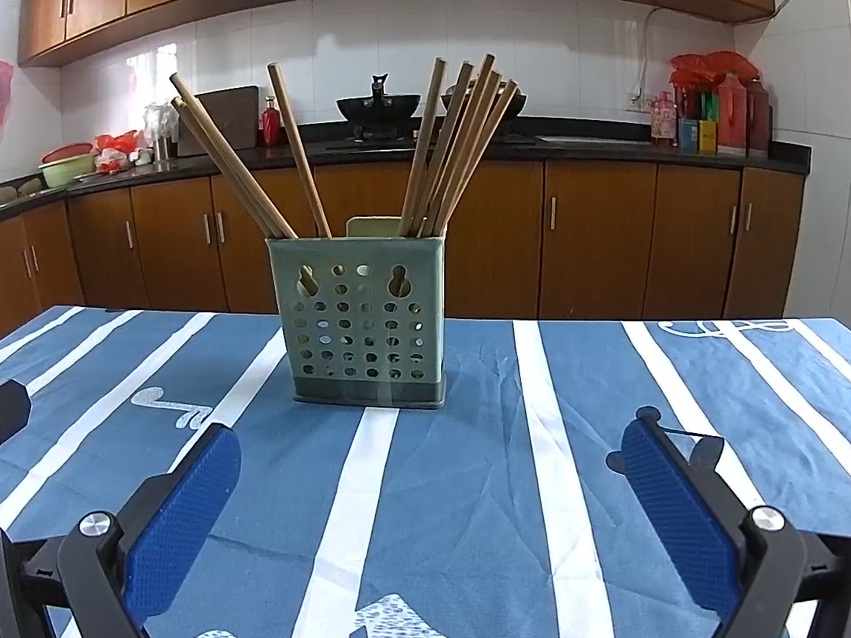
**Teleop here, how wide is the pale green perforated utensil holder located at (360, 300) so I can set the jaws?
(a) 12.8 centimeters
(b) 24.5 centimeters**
(a)

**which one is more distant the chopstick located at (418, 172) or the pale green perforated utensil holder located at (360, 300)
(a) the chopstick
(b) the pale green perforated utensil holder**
(b)

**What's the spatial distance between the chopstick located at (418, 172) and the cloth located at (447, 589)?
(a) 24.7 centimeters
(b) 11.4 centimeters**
(a)

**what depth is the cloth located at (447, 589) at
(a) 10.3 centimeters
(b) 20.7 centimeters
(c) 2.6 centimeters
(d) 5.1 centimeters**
(b)

